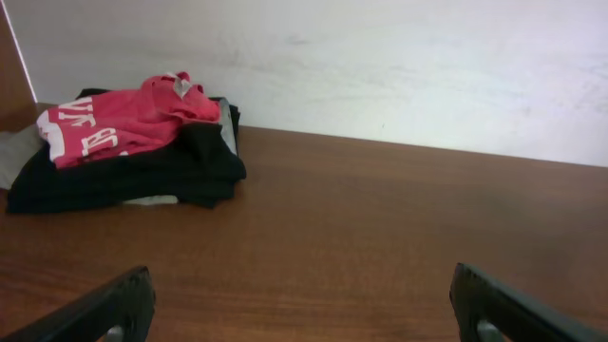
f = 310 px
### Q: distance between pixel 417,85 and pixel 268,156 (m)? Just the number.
0.308

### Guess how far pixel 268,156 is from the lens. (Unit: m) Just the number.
0.527

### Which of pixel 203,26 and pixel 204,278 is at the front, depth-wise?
pixel 204,278

